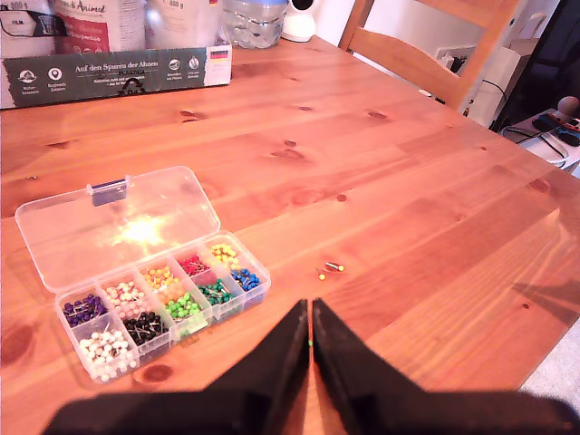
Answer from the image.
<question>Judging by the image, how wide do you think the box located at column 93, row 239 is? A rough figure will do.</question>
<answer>Approximately 126 mm</answer>
